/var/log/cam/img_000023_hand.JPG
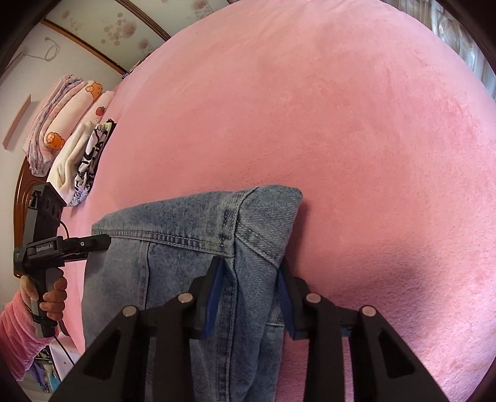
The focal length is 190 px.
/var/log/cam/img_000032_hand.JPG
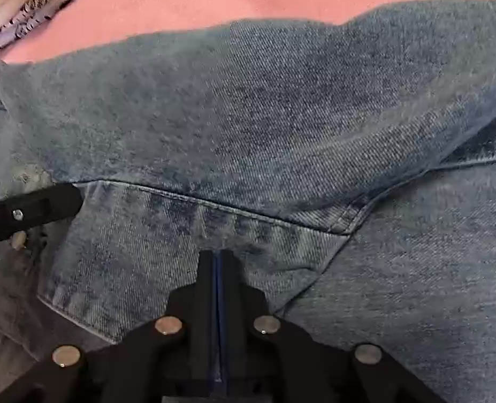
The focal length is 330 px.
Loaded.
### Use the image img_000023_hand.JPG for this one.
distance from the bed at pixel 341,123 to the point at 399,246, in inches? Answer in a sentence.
The distance is about 4 inches.

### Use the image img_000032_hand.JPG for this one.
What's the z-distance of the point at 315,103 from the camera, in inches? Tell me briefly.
Roughly 5 inches.

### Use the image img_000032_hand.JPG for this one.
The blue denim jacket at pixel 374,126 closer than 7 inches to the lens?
yes

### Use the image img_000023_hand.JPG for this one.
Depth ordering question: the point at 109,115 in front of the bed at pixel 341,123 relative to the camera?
no

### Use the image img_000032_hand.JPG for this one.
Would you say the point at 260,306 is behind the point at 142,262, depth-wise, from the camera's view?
no

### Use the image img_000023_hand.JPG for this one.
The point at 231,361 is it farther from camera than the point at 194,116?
no

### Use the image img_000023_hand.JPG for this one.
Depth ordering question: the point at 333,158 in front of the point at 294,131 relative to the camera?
yes

